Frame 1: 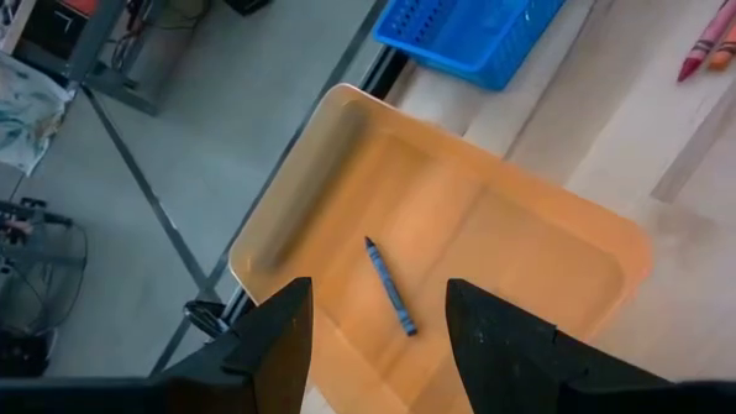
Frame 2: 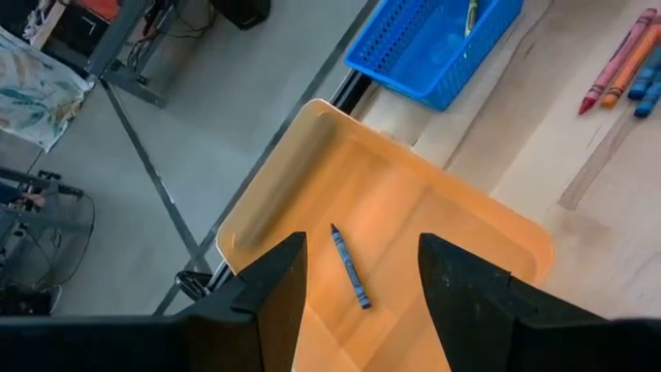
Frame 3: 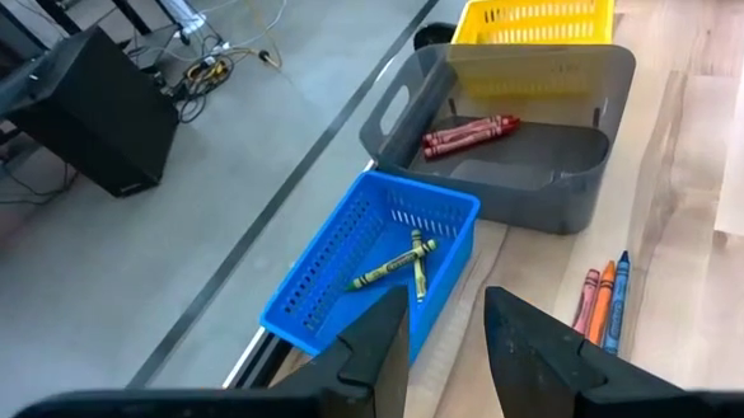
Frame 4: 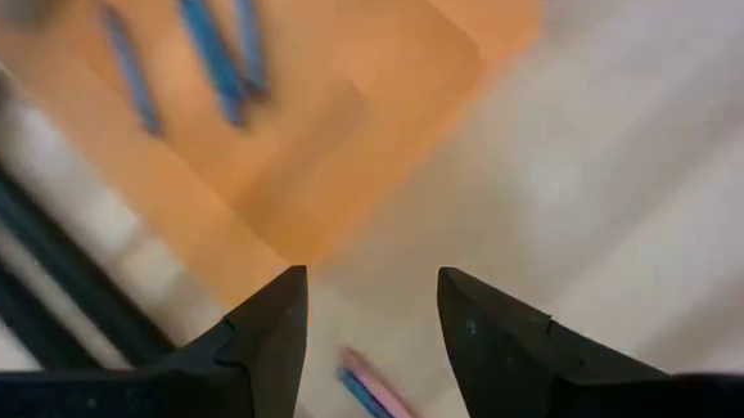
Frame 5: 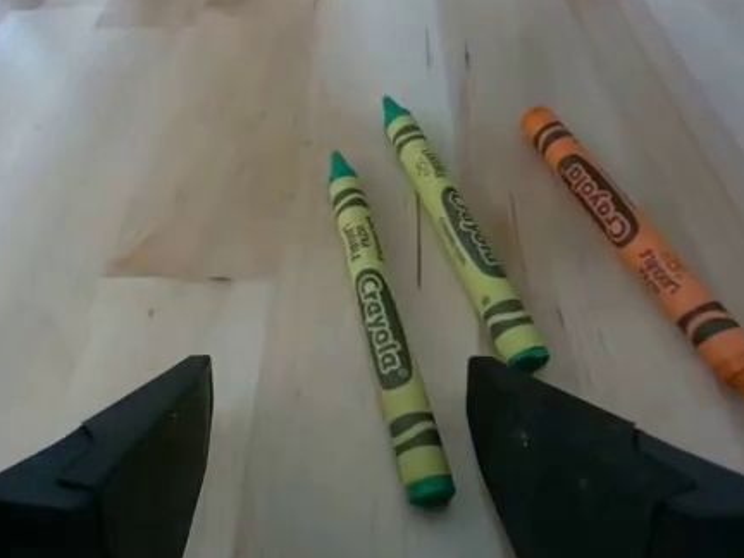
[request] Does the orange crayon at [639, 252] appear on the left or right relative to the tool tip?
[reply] right
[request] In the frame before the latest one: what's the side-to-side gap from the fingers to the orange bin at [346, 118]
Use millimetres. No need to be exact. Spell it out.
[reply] left five millimetres
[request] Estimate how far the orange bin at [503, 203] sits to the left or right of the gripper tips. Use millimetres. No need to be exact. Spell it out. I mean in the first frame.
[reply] right one hundred two millimetres
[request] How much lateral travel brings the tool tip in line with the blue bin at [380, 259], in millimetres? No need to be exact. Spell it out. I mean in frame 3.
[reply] left thirty-seven millimetres
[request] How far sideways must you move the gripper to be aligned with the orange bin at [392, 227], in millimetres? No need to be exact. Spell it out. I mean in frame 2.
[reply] right forty-five millimetres
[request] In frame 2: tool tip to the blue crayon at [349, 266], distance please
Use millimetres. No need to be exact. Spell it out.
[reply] two hundred sixteen millimetres
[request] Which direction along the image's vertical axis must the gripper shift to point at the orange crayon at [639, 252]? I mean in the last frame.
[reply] up
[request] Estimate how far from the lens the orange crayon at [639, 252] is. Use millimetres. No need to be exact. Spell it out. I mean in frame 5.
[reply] one hundred twenty-one millimetres
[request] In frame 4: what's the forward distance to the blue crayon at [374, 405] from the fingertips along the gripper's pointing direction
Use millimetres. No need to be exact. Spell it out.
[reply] ninety-nine millimetres
